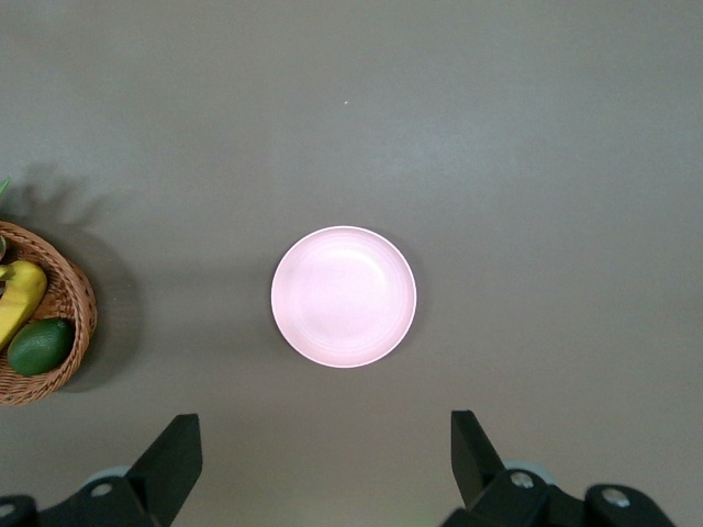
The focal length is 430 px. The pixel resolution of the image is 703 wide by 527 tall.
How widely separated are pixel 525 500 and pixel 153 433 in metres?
0.661

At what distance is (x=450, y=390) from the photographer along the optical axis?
617mm

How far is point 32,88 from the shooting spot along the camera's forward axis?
561mm

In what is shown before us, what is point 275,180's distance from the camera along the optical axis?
1.891 ft

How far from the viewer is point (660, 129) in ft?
1.849

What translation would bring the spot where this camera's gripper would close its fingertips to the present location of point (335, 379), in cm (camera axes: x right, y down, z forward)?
(-1.6, 10.6, 45.2)

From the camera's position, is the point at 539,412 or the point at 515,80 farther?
the point at 539,412

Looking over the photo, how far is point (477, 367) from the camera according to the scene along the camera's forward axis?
2.008ft

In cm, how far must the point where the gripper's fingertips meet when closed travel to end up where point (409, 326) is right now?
45.0

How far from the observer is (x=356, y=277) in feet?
1.922

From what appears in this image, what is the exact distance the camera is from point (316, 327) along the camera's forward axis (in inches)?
23.42

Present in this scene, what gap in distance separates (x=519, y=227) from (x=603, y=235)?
0.390 feet

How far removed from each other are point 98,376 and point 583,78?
79.3cm

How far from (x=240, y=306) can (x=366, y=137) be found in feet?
0.958

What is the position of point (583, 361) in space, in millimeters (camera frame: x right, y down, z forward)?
(332, 140, 610)

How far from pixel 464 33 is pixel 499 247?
0.286m

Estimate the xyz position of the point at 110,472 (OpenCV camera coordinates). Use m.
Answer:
(-0.369, 0.314, 0.637)

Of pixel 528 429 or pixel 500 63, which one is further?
pixel 528 429

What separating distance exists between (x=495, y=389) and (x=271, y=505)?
38.2cm

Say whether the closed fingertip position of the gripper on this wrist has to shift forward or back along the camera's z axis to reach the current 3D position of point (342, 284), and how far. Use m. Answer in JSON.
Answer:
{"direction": "forward", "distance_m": 0.424}

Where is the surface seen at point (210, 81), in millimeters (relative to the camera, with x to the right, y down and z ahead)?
(-190, -243, 559)

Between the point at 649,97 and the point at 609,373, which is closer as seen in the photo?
the point at 649,97

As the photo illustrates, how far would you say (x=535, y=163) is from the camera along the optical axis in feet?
1.875

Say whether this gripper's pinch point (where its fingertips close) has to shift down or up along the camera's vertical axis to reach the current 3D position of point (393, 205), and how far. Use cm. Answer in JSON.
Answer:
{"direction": "up", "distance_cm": 14.1}

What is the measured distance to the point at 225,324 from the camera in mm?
605
